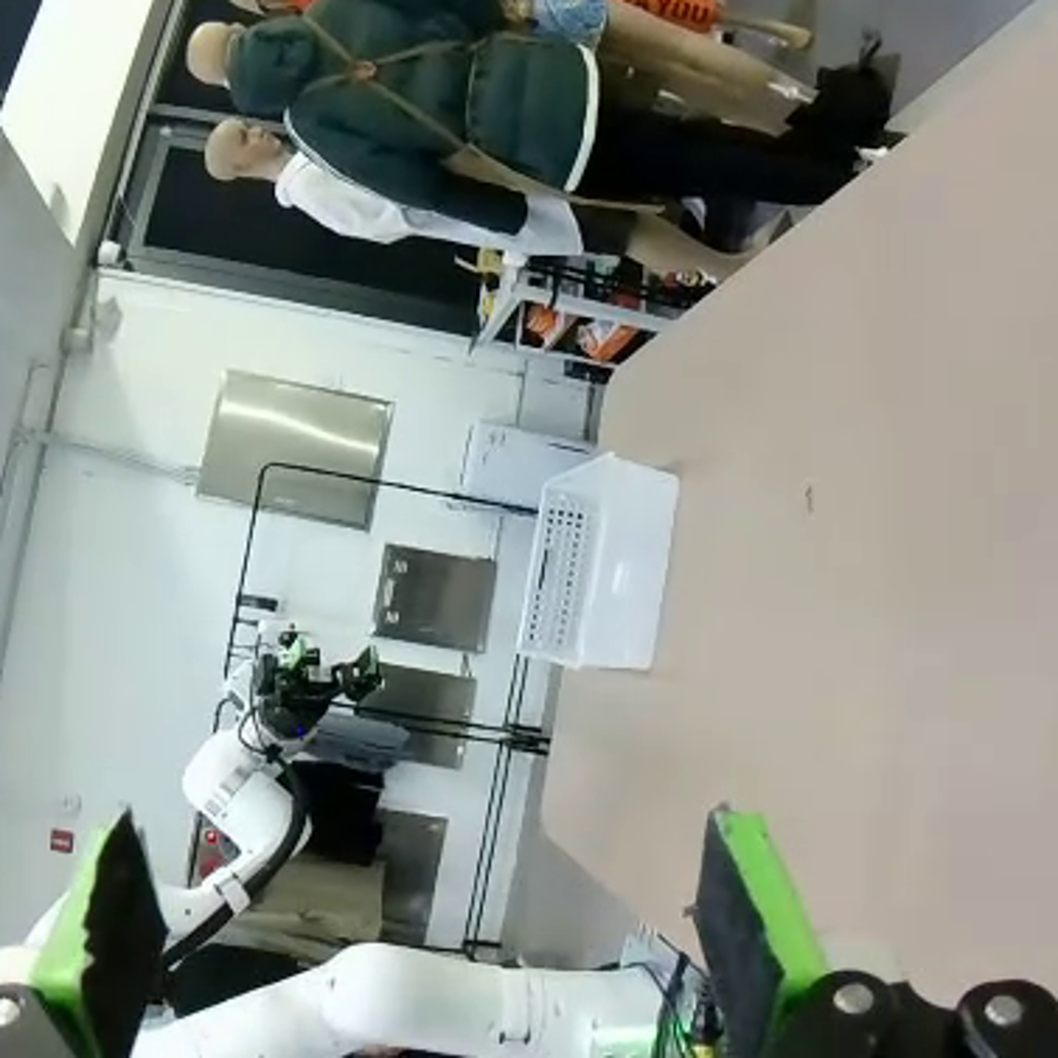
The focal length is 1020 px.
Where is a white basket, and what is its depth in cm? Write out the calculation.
Pixel: (599, 559)
Opposite edges: (583, 665), (615, 457)
Apparent size = sqrt((615 - 583)^2 + (665 - 457)^2) = 210 px
True size ≈ 19.6 cm
Distance = focal length * true size / apparent size = 1020 * 19.6 / 210 = 95.2 cm
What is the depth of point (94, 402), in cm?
420.4
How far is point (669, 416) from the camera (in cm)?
103.2
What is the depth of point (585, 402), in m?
4.442
